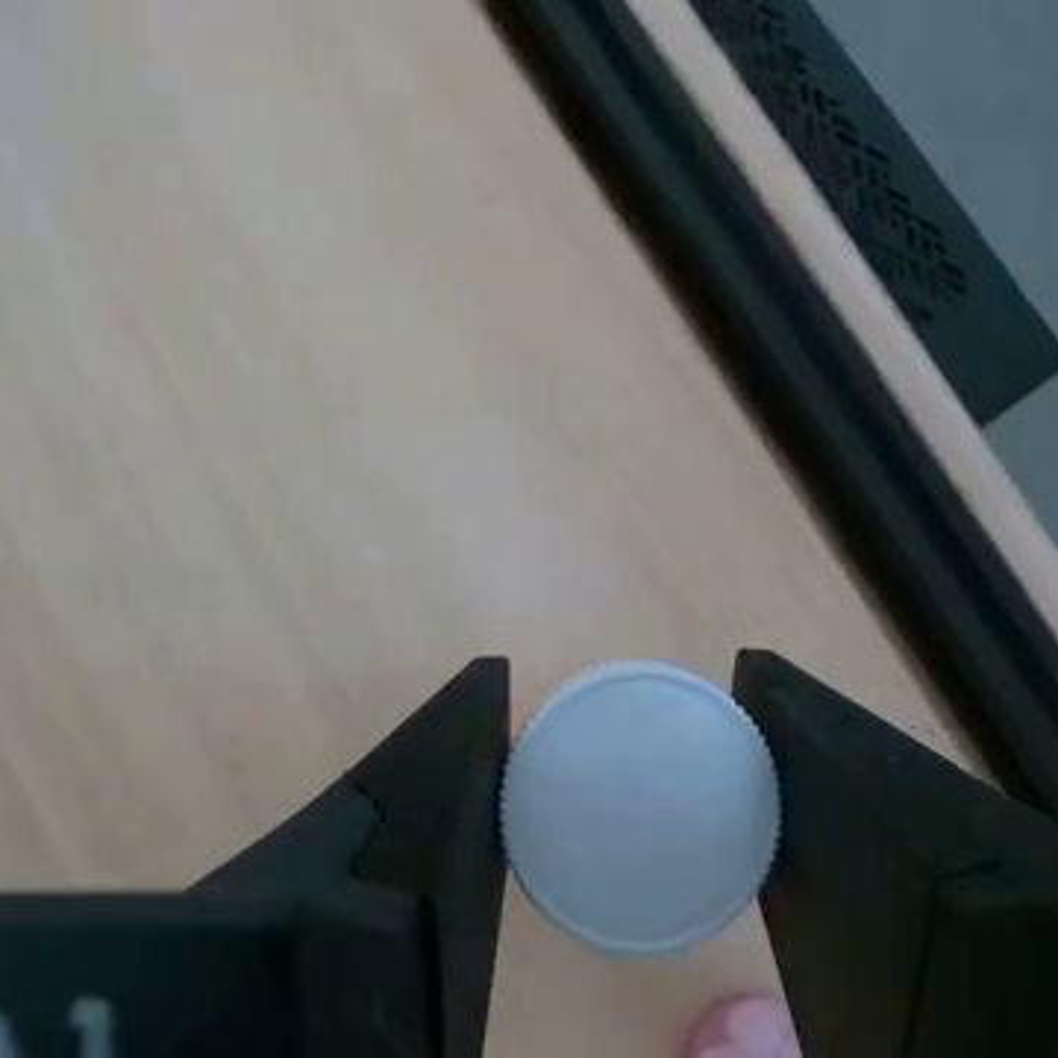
[request] How about the round white cap, does it exceed 6 cm across?
[reply] No.
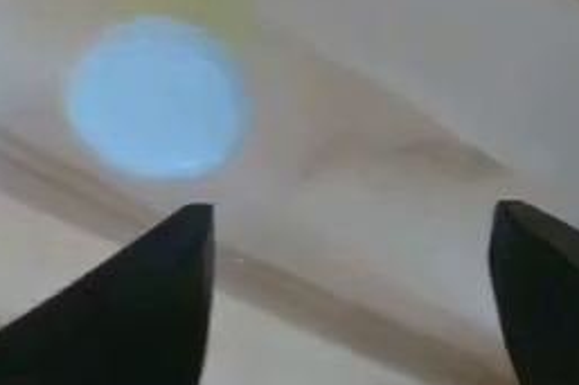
[request] How about the white cap, does it exceed 4 cm across?
[reply] No.
